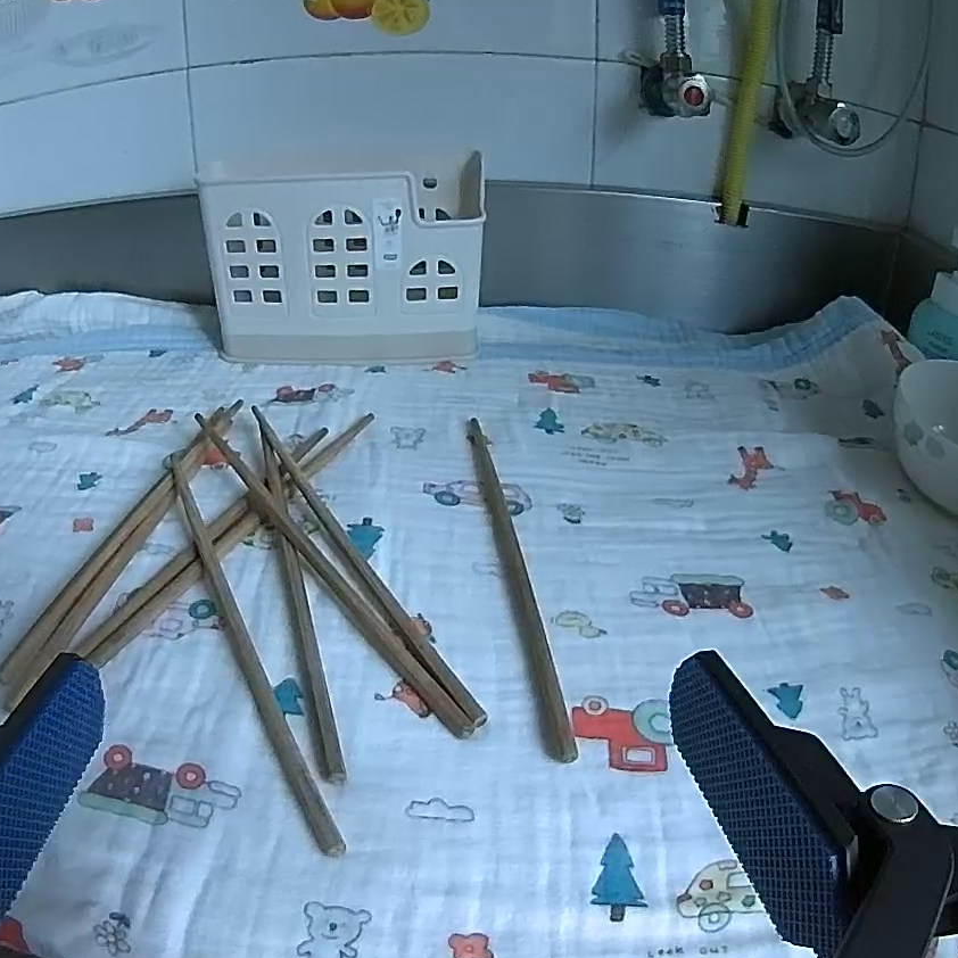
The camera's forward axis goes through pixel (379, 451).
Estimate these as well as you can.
**What would the coordinates of the teal soap bottle be in the camera's reference frame (x right, y down, z forward), in inches?**
(16.1, -3.8, 14.7)

